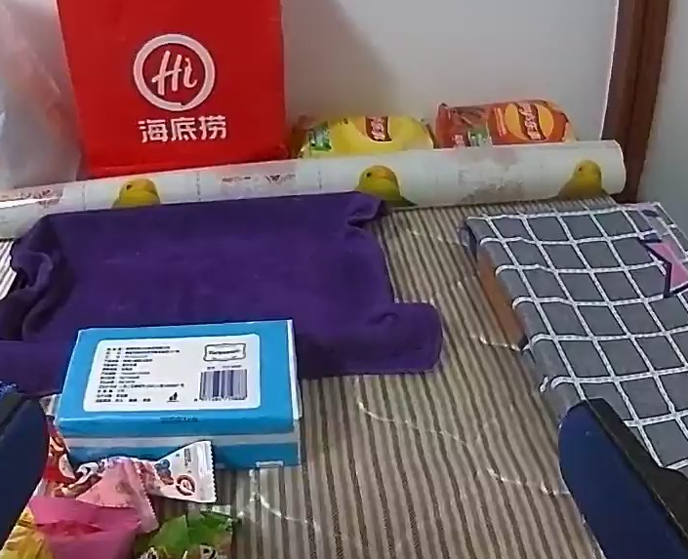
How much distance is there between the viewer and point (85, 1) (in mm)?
509

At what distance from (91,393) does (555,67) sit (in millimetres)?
702

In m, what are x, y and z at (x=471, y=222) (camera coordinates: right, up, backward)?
(0.123, 0.053, -0.566)

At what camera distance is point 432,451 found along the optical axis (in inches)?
15.95

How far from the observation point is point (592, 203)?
2.181 ft

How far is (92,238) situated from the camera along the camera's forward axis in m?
0.58

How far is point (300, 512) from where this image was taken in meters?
0.36

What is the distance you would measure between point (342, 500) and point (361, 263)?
0.23 m

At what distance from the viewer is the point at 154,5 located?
0.52 metres

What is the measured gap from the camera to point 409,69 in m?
0.73

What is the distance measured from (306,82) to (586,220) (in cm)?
38.2

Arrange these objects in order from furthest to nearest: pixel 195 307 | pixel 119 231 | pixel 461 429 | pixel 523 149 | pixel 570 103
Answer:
pixel 570 103, pixel 523 149, pixel 119 231, pixel 195 307, pixel 461 429

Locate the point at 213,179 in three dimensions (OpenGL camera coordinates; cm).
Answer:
(-13.3, 10.2, -59.7)

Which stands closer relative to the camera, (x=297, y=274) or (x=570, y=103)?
(x=297, y=274)

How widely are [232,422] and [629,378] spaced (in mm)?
292

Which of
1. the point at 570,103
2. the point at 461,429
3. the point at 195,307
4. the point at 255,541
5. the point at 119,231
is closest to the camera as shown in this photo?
the point at 255,541

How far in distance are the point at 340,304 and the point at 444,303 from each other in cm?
9.5

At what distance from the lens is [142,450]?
0.37 metres

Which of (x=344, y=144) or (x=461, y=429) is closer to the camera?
(x=461, y=429)

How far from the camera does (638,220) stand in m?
0.57

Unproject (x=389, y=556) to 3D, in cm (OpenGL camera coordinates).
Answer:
(3.0, -17.0, -34.1)

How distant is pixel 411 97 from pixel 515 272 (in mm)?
351

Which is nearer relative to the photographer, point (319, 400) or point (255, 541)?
point (255, 541)
